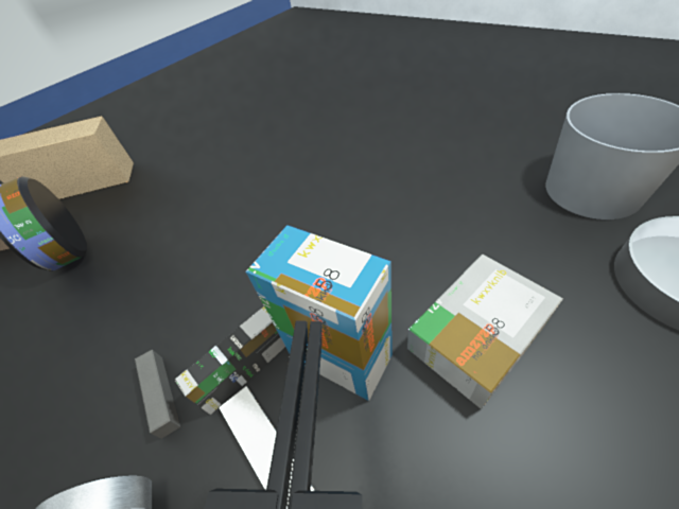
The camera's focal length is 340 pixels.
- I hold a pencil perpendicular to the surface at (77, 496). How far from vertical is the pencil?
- 16 degrees
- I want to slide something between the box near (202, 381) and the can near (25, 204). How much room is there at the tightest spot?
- 192 mm
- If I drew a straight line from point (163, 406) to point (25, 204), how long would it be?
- 213 mm
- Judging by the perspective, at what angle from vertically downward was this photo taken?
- 41 degrees
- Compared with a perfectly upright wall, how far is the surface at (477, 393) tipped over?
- 0 degrees
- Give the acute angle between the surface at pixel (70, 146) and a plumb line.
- 0 degrees
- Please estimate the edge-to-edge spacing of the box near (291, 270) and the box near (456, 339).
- 12 mm
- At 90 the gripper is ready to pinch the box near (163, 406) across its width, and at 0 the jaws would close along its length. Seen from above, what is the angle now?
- 57 degrees
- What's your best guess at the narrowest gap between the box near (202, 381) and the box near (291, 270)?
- 7 mm
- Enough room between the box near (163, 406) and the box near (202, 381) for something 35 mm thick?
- no
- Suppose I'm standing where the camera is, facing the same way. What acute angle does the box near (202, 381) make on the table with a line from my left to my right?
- 45 degrees
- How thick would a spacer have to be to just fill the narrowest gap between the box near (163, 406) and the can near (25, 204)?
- 140 mm
